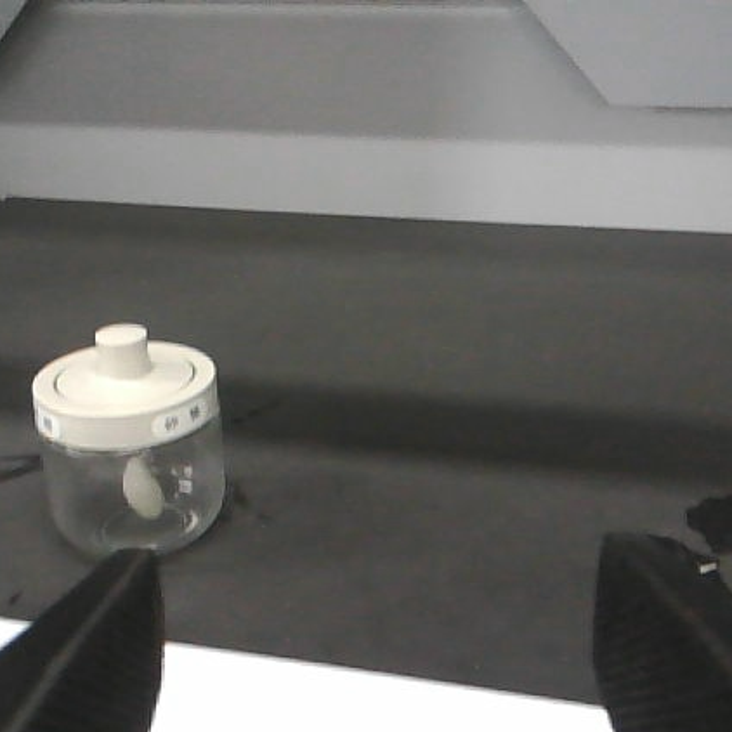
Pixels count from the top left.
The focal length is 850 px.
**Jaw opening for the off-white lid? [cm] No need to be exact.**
8 centimetres

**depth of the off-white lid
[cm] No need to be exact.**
38 centimetres

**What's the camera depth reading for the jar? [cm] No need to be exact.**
37 centimetres

